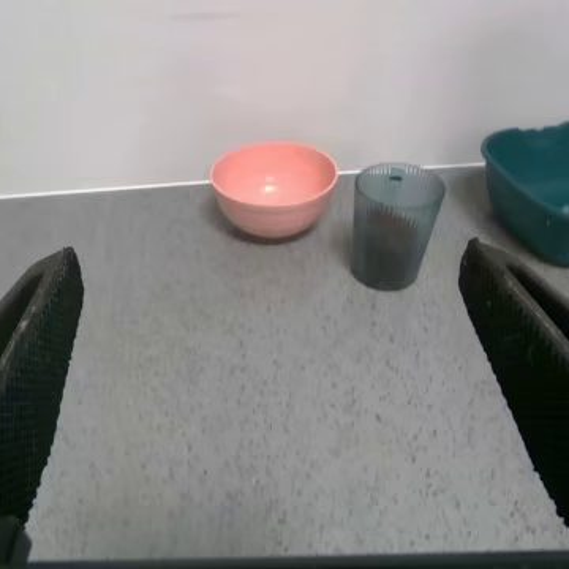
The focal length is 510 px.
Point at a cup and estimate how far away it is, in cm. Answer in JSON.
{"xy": [395, 225], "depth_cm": 47.8}
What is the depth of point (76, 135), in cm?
66.6
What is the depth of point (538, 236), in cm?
53.6
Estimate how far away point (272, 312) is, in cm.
52.0
